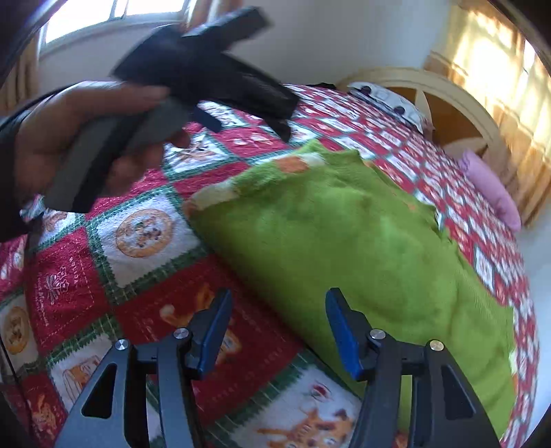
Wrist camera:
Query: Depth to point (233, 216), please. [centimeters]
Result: Looks like 16.8cm.
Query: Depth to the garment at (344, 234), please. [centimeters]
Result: Looks like 18.1cm.
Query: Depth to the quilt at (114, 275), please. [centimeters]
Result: Looks like 11.6cm.
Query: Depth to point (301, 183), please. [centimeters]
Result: Looks like 20.9cm.
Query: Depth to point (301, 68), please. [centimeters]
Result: Looks like 154.6cm.
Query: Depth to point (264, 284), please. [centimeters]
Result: Looks like 13.8cm.
